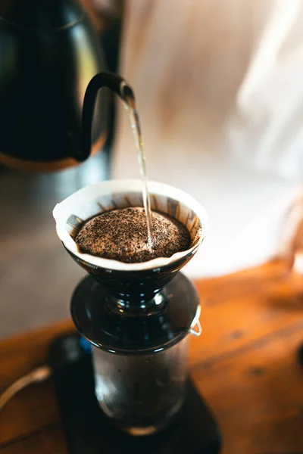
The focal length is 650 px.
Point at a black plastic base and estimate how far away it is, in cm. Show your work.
Location: (98, 425)
Edge pixels: (54, 383), (217, 452)
Size in the image = √((217 − 54)² + (452 − 383)²) = 177 px
Real size ≈ 15.6 cm
Distance from the camera = focal length × real size ÷ size in the image = 650 × 15.6 ÷ 177 = 57.3 cm
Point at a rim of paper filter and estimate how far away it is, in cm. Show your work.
Location: (126, 188)
Edge pixels: (55, 220), (207, 219)
Size in the image = √((207 − 55)² + (220 − 219)²) = 152 px
Real size ≈ 11.6 cm
Distance from the camera = focal length × real size ÷ size in the image = 650 × 11.6 ÷ 152 = 49.6 cm
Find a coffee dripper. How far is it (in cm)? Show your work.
Location: (135, 309)
Edge pixels: (123, 180), (146, 434)
Size in the image = √((146 − 123)² + (434 − 180)²) = 255 px
Real size ≈ 20.3 cm
Distance from the camera = focal length × real size ÷ size in the image = 650 × 20.3 ÷ 255 = 51.7 cm
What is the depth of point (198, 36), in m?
0.661
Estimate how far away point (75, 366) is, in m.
0.619
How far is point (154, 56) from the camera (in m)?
0.691
